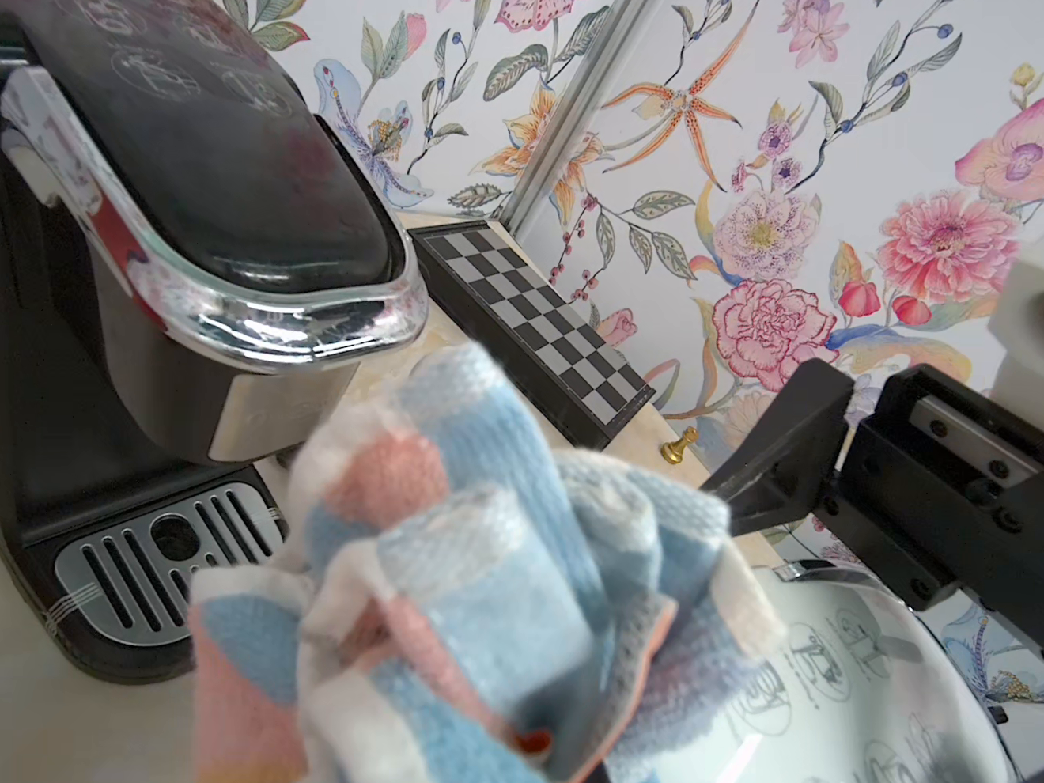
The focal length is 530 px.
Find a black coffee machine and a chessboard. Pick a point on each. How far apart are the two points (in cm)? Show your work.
Black coffee machine: pixel (172, 269), depth ≈ 13.0 cm
Chessboard: pixel (509, 312), depth ≈ 60.5 cm
Offset across the image ≈ 11.6 cm
Depth offset = 60.5 − 13.0 = 47.5 cm
Total distance = √(offset across the image² + depth offset²) = √(11.6² + 47.5²) = 48.9 cm
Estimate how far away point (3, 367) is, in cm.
19.6
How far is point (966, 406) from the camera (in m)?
0.17
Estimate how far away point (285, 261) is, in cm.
14.9
